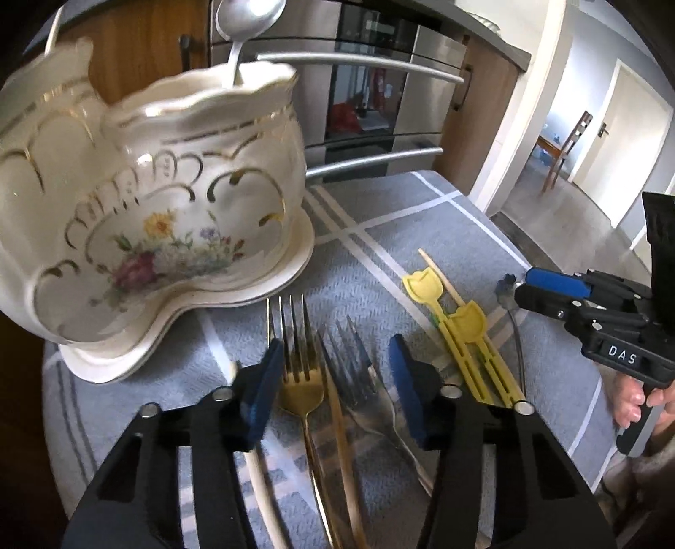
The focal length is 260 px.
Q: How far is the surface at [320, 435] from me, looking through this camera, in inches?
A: About 4.4 inches
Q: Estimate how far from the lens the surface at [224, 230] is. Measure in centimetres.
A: About 8.7 centimetres
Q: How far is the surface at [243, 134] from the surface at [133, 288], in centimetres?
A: About 7.4 centimetres
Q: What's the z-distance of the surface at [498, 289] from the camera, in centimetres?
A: About 17.6 centimetres
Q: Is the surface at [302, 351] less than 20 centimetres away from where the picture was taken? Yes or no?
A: Yes
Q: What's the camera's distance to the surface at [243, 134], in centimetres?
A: About 7.1 centimetres
